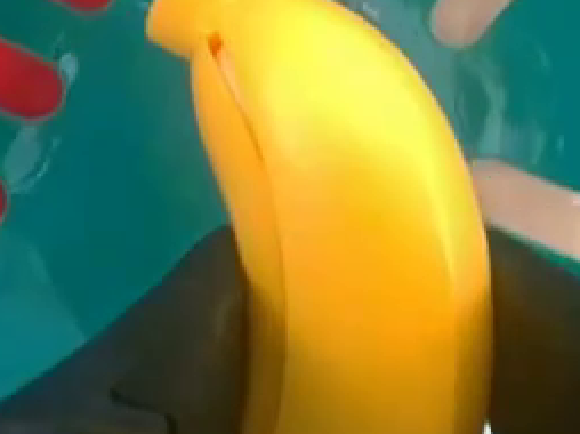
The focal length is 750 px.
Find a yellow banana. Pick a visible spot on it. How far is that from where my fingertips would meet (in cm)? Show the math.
Where the fingertips would meet: pixel (345, 275), depth ~ 10.9 cm
Yellow banana: pixel (339, 215), depth ~ 8.9 cm
Forward = object depth - fingertip depth = 8.9 - 10.9 = -2.0 cm
Right of the fingertips ~ -0.3 cm
Down from the fingertips ~ -1.0 cm
Total distance = sqrt(forward**2 + right**2 + down**2) = sqrt((-2.0)**2 + (-0.3)**2 + (-1.0)**2) = 2.3 cm
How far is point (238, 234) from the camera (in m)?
0.096
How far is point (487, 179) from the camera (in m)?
0.171
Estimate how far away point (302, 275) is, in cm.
8.8
